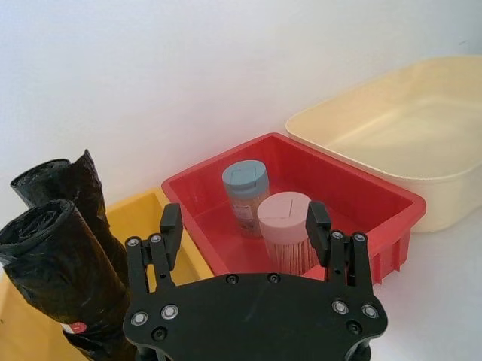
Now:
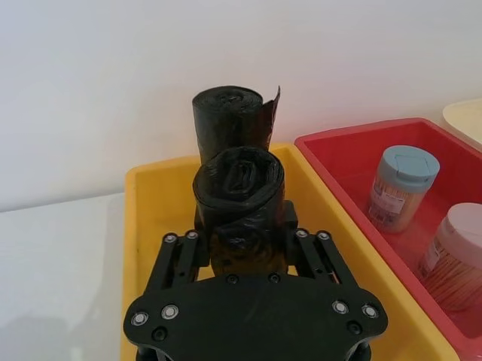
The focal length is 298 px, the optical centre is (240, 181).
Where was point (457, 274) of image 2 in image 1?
[277, 254]
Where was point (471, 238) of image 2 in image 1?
[269, 222]
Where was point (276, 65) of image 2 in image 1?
[124, 128]
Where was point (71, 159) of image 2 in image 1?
out of view
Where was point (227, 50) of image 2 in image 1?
[74, 128]
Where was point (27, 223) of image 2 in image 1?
out of view
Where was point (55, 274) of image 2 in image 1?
out of view
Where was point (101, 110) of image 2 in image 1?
out of view
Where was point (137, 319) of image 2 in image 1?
on the gripper
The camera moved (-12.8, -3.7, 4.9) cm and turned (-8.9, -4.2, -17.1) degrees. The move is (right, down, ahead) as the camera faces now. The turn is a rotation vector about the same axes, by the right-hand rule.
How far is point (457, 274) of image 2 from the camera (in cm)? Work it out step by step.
Match in image 1: (277, 254)
Lens distortion: small
Corrected for the turn = (277, 254) rotated by (8.9, 4.2, 17.1) degrees = (282, 218)
Disparity in x = 282 − 457 = -175 px
Pixels from centre = 282 − 240 = 42 px
Depth = (focal length × move right − pixels from centre × move ahead) / disparity = (298 × (-12.8) − 42 × 4.9) / (-175) = (-3814.4 − 205.8) / (-175) = -4020.2 / (-175) = 23.0 cm
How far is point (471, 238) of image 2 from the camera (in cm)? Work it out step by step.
Match in image 1: (269, 222)
Lens distortion: small
Corrected for the turn = (269, 222) rotated by (8.9, 4.2, 17.1) degrees = (284, 186)
Disparity in x = 284 − 471 = -187 px
Pixels from centre = 284 − 240 = 44 px
Depth = (focal length × move right − pixels from centre × move ahead) / disparity = (298 × (-12.8) − 44 × 4.9) / (-187) = (-3814.4 − 215.6) / (-187) = -4030 / (-187) = 21.6 cm
